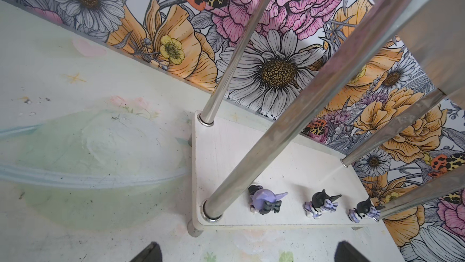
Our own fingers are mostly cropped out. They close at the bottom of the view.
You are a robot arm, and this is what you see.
In the gripper frame, the vertical correction needed to align with the metal corner post at <374, 31> is 97 mm up.
The approach-axis offset between the TCP and the metal corner post at <374, 31> is 44 mm.
To grasp the metal corner post at <374, 31>, the jaws have to slide right.
